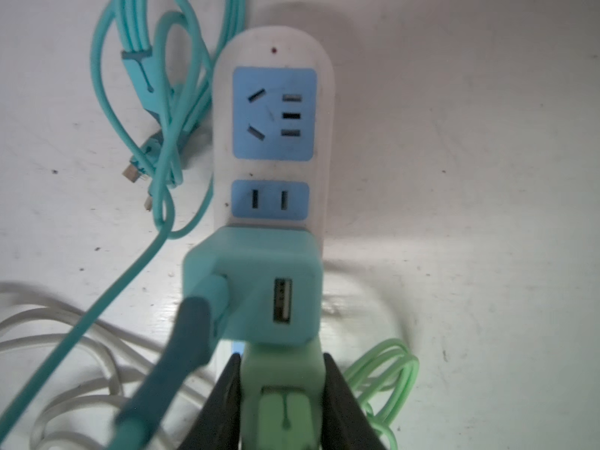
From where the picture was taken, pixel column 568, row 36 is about 0.127 meters away.
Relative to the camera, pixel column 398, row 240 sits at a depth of 0.147 meters.
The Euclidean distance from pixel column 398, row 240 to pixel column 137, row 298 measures 0.159 meters.
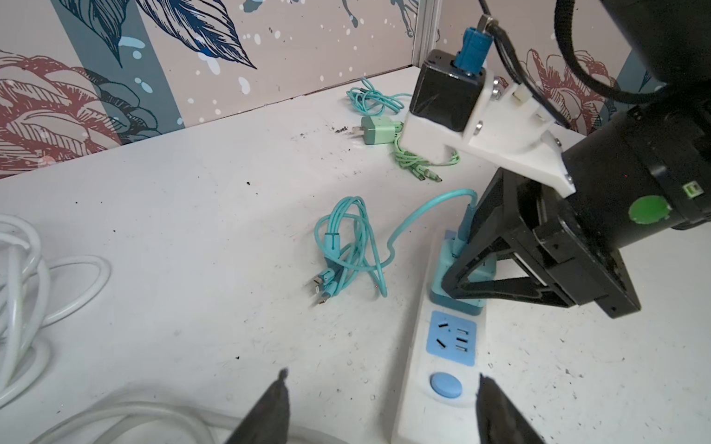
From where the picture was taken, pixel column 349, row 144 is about 0.472 meters away.
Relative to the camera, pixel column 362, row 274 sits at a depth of 0.301 meters.
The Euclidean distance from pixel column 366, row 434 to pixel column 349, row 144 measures 0.355 meters.
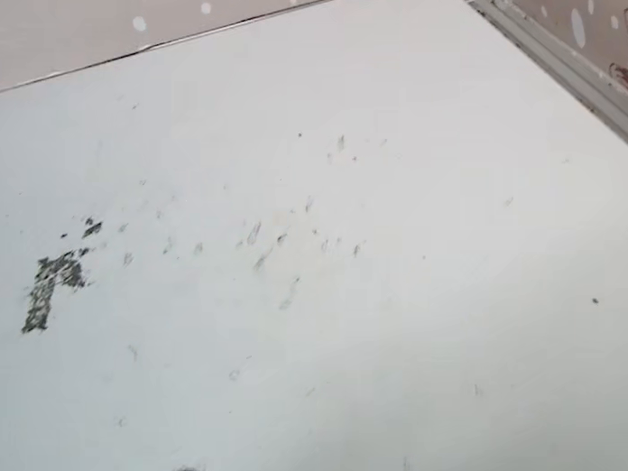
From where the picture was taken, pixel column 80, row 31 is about 0.540 meters away.
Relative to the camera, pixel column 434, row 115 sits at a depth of 0.361 meters.
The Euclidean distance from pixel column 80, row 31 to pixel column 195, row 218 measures 0.266 meters.
